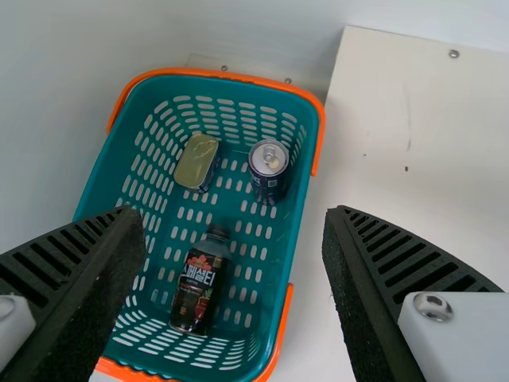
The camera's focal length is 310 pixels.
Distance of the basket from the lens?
around 0.484 m
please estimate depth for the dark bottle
around 0.452 m
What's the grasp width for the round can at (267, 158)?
around 0.047 m
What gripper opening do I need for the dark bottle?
around 0.064 m
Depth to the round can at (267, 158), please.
around 0.423 m
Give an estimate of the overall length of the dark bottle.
around 0.161 m
